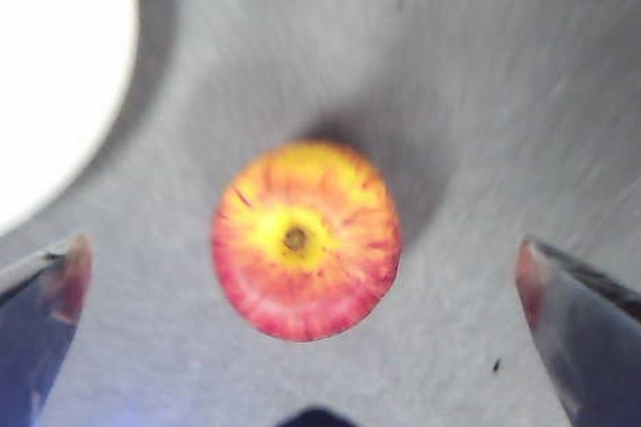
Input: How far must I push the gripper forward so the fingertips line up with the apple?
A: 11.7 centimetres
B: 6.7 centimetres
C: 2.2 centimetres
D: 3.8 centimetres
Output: B
